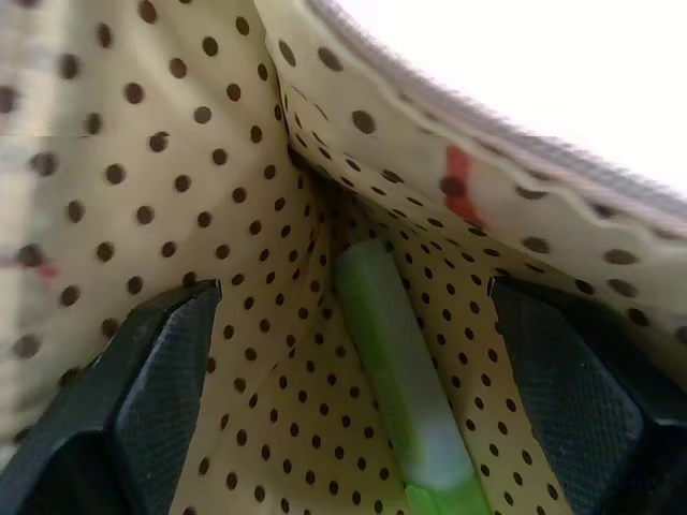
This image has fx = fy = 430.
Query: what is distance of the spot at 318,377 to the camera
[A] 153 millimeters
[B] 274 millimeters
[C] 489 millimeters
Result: A
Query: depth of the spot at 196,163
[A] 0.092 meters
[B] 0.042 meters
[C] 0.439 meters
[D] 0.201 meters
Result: A
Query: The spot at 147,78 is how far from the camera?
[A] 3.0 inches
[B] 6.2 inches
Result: A
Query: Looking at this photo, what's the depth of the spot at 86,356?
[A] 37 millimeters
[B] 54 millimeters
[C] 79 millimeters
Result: C
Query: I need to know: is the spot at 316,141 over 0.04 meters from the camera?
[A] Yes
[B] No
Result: A
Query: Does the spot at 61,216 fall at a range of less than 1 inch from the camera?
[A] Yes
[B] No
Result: B
